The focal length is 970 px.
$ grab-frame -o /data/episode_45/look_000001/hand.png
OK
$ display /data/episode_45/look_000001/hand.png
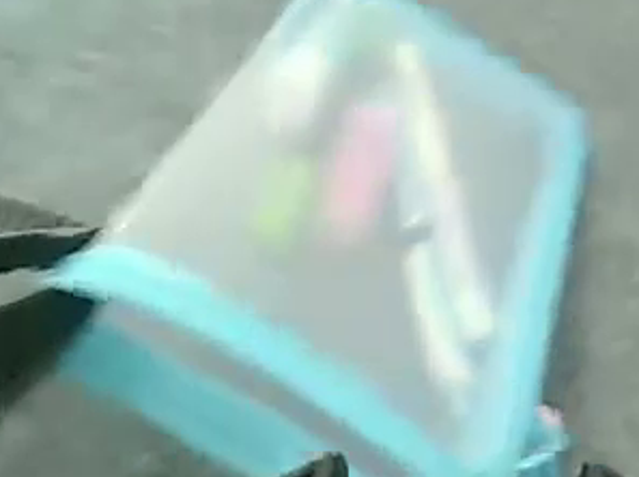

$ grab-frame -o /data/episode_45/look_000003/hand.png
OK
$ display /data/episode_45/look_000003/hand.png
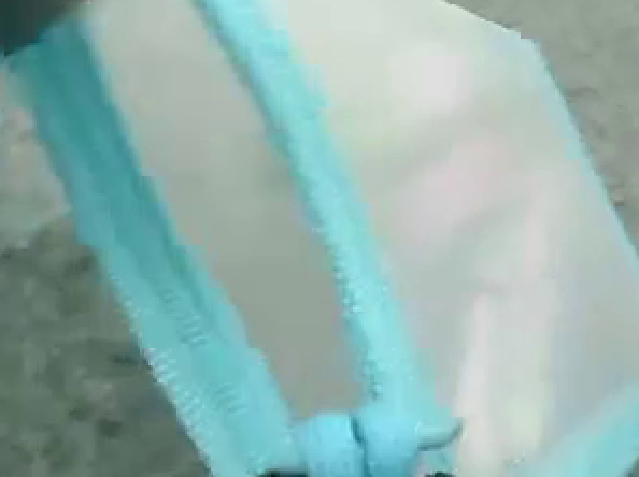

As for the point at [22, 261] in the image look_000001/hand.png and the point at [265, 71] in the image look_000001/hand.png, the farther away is the point at [265, 71] in the image look_000001/hand.png.
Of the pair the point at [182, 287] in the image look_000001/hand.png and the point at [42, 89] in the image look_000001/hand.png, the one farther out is the point at [42, 89] in the image look_000001/hand.png.
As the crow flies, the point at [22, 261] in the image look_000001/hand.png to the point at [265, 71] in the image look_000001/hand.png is 12.2 cm.
